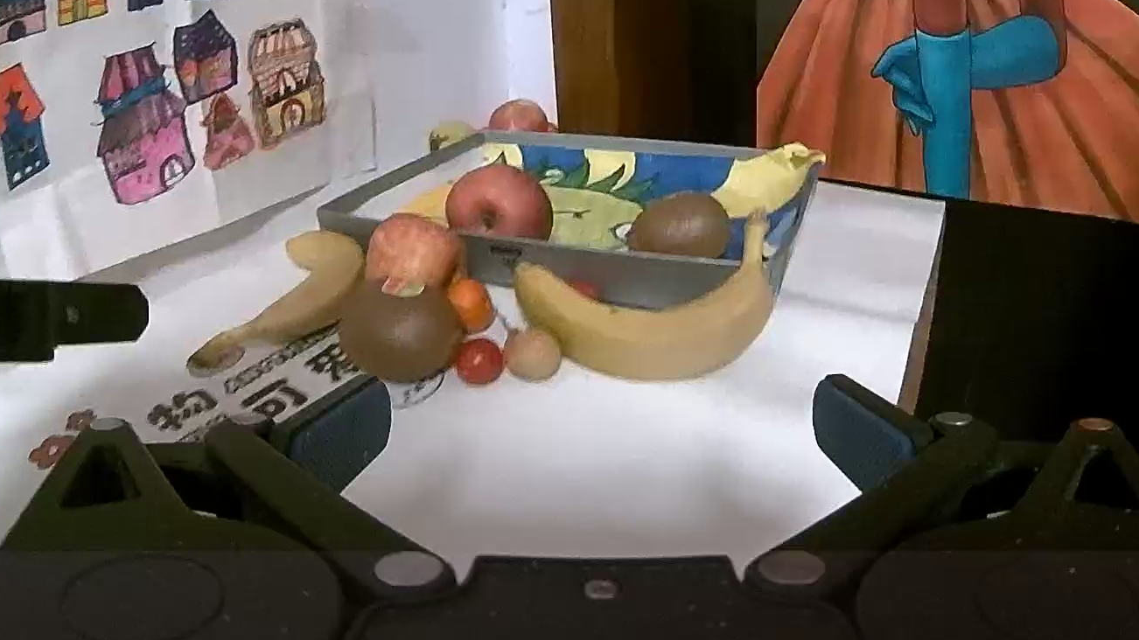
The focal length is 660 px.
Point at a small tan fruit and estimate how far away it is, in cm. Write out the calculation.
Location: (534, 353)
Edges: (504, 345), (561, 364)
Apparent span = √((561 − 504)² + (364 − 345)²) = 60 px
Real span ≈ 3.1 cm
Depth = focal length × real span ÷ apparent span = 660 × 3.1 ÷ 60 = 34.1 cm
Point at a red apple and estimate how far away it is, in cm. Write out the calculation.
Location: (499, 207)
Edges: (448, 195), (550, 204)
Apparent span = √((550 − 448)² + (204 − 195)²) = 102 px
Real span ≈ 6.9 cm
Depth = focal length × real span ÷ apparent span = 660 × 6.9 ÷ 102 = 44.6 cm
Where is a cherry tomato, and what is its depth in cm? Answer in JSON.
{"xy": [478, 360], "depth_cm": 32.8}
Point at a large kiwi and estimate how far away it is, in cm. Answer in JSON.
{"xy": [400, 330], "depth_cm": 31.9}
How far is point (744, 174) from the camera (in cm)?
58.2
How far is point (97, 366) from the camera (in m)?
0.330
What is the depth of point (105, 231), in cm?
37.4
